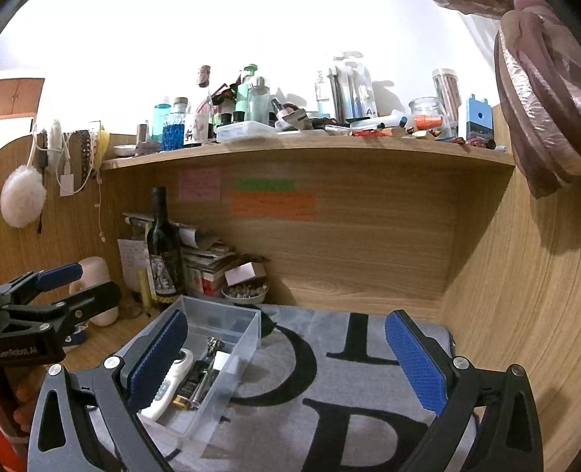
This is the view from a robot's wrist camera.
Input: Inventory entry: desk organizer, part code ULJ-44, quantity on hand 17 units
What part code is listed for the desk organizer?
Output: The part code listed for the desk organizer is ULJ-44.
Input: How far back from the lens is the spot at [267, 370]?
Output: 339 millimeters
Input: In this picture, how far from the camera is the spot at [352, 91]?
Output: 400 millimeters
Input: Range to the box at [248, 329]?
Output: 343 millimeters
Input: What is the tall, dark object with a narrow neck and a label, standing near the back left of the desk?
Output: A wine bottle
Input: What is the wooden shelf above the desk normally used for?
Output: It is used for storing things up off the desk.
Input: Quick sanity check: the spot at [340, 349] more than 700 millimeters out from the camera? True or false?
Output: false
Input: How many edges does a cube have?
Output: Twelve edges
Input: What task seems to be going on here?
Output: Handling items in a clear bin
